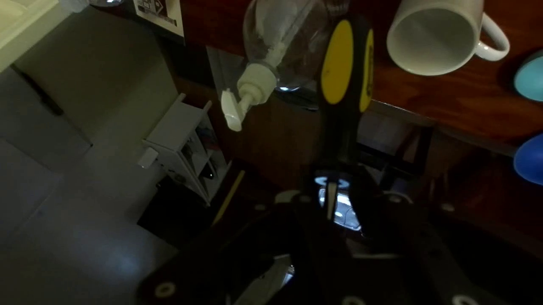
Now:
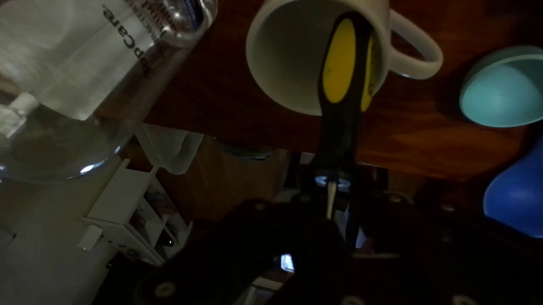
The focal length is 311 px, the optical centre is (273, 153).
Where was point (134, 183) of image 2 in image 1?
[187, 116]
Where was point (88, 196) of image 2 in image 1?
[149, 122]
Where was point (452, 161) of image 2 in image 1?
[498, 124]
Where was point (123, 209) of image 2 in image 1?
[177, 138]
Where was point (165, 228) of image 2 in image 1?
[209, 162]
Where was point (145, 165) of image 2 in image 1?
[199, 101]
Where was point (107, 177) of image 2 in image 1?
[165, 108]
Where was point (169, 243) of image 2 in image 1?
[209, 176]
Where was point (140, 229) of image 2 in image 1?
[188, 158]
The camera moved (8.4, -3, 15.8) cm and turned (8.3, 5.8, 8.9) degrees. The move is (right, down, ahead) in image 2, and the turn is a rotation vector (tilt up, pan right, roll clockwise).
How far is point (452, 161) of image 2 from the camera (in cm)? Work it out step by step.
In image 1: (498, 124)
Lens distortion: small
Corrected for the turn = (498, 124) rotated by (-8.3, -5.8, -8.9) degrees = (448, 140)
Shift in y = 140 - 161 = -21 px
Pixels from centre = 140 - 153 = -13 px
Depth = (focal length · move down - pixels from centre · move ahead) / shift = (311 · (-3) - (-13) · 15.8) / (-21) = (-933 - (-205.4)) / (-21) = -727.6 / (-21) = 34.6 cm
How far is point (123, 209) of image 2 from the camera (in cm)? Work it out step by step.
In image 1: (177, 138)
Lens distortion: small
Corrected for the turn = (177, 138) rotated by (-8.3, -5.8, -8.9) degrees = (143, 202)
Shift in x = 143 - 123 = 20 px
Pixels from centre = 143 - 273 = -130 px
Depth = (focal length · move right - pixels from centre · move ahead) / shift = (311 · 8.4 - (-130) · 15.8) / 20 = (2612.4 - (-2054)) / 20 = 4666.4 / 20 = 233.3 cm
